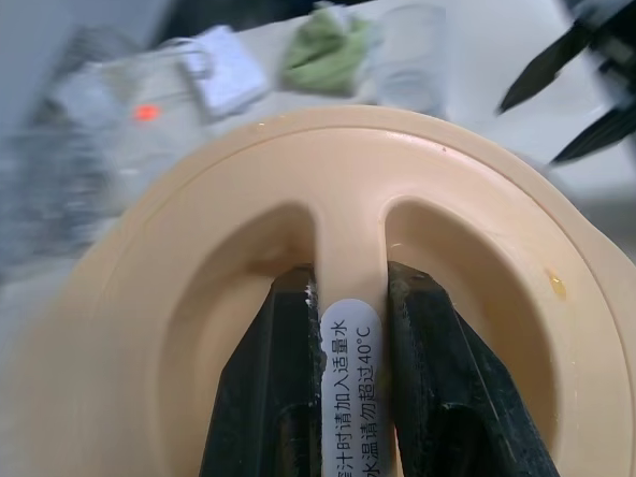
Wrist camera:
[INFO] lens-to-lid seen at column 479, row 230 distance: 10 centimeters
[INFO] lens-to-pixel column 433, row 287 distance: 8 centimeters
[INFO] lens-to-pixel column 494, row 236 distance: 10 centimeters
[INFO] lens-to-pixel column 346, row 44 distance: 58 centimeters
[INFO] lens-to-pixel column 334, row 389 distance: 8 centimeters
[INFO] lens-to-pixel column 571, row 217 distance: 10 centimeters
